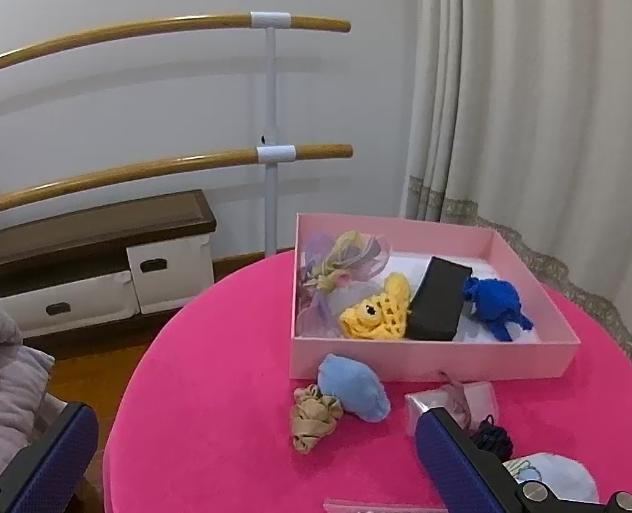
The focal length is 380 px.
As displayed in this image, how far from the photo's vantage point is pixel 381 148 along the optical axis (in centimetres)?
177.7

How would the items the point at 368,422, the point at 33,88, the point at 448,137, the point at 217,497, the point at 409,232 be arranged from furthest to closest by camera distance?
the point at 448,137 > the point at 33,88 > the point at 409,232 > the point at 368,422 > the point at 217,497

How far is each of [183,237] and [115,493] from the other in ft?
3.435

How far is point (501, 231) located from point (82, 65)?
5.215 ft

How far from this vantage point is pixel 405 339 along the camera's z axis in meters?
0.362

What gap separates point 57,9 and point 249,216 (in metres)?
1.145

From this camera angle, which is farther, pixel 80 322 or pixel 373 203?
pixel 373 203

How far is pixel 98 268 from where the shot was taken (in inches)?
44.42

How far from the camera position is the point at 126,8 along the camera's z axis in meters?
1.021

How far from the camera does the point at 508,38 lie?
1030 mm

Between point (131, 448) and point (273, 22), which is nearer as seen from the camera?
point (131, 448)

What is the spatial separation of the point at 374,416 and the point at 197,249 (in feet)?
3.473

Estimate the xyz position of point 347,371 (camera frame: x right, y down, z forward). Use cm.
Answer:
(2.5, 8.4, 27.9)

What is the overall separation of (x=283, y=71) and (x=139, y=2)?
611 millimetres

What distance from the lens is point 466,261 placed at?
521 mm

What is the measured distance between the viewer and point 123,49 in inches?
43.00

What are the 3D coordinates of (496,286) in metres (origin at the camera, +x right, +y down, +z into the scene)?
(0.194, 0.027, 0.383)

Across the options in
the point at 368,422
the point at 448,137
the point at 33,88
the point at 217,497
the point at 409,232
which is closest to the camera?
the point at 217,497

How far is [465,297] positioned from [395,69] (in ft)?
4.911

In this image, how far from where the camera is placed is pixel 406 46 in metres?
1.547

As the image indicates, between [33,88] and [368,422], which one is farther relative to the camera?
[33,88]

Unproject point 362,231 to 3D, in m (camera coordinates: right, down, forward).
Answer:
(0.061, -0.032, 0.502)

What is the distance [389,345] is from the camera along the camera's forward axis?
302 mm
